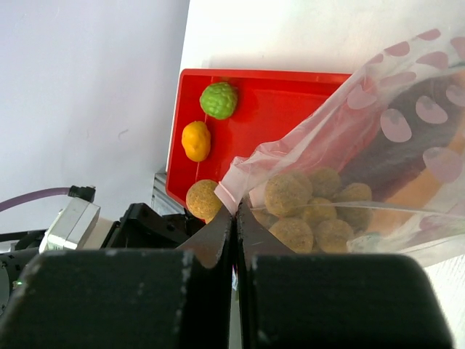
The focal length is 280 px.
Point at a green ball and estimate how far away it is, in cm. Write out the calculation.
Location: (219, 98)
Edges: (203, 91), (235, 107)
Size in the image = √((235 − 203)² + (107 − 91)²) = 36 px
Real size ≈ 7.0 cm
Distance from the camera = focal length × real size / size in the image = 280 × 7.0 / 36 = 54.4 cm
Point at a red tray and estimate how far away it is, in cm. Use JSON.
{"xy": [277, 99], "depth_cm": 51.9}
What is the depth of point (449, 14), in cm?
33.6
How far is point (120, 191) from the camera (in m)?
0.824
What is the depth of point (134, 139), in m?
0.804
